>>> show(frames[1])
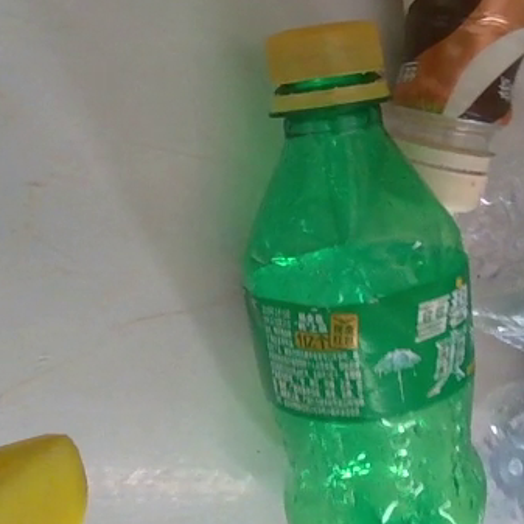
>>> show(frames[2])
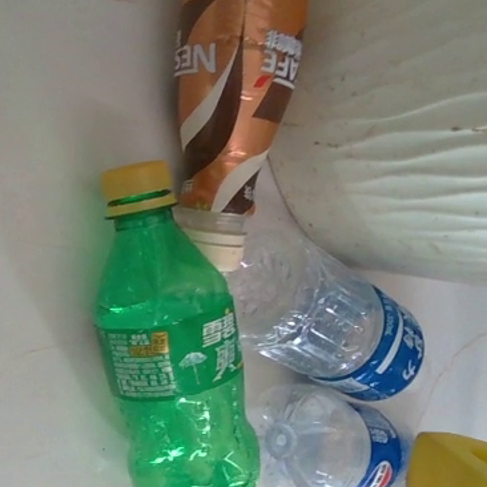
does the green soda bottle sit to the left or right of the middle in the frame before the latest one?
Right.

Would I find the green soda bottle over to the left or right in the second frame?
Left.

